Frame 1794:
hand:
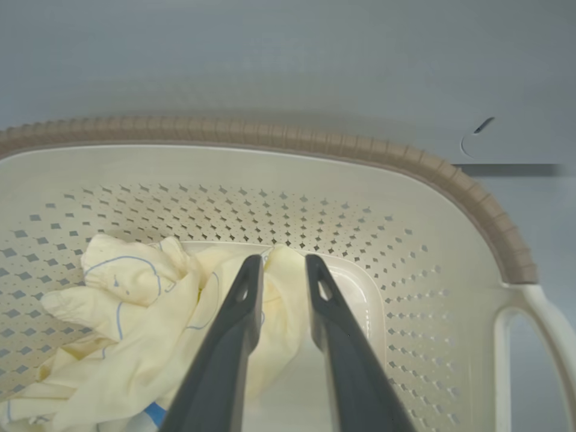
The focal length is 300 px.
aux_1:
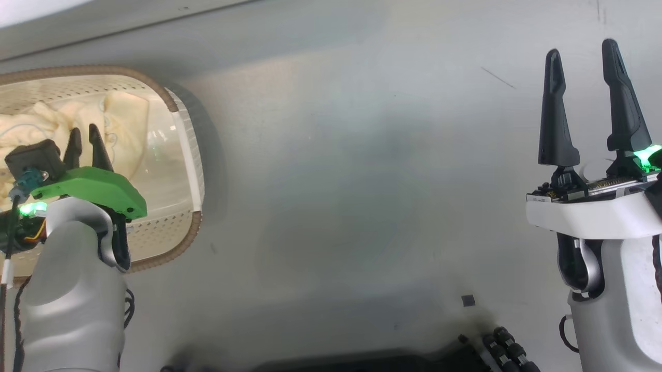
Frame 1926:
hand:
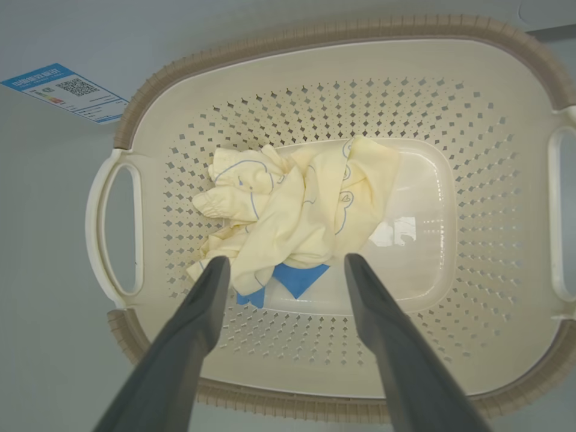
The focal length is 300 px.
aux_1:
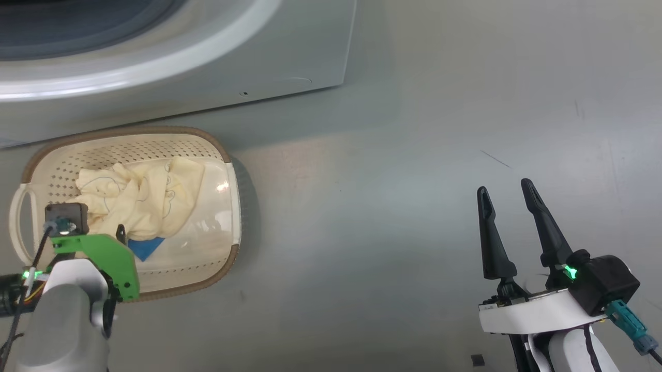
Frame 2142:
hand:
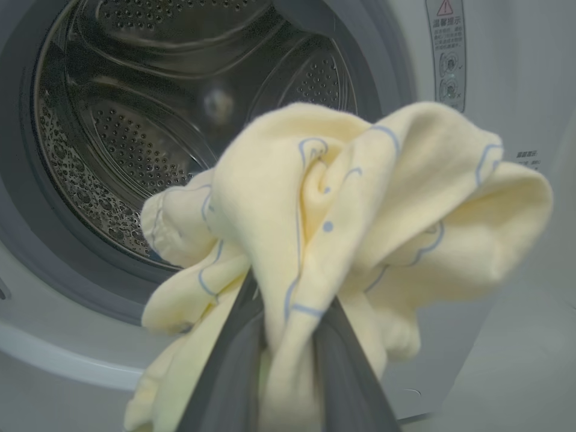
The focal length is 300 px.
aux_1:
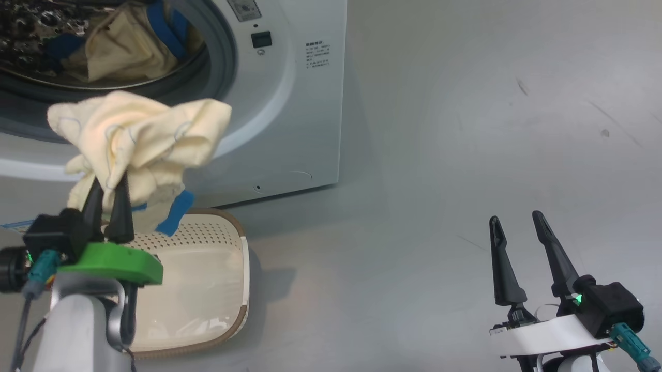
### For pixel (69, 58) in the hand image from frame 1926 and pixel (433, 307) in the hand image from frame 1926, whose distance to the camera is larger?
My answer is pixel (433, 307) in the hand image from frame 1926.

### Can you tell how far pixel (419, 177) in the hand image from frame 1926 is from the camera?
Its depth is about 282 millimetres.

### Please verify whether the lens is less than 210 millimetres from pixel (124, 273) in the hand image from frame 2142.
No

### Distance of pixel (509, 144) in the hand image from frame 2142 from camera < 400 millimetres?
Yes

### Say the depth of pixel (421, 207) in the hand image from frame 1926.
About 283 millimetres from the camera.

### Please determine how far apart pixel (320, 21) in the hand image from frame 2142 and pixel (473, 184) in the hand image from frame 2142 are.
Around 189 millimetres, point to point.

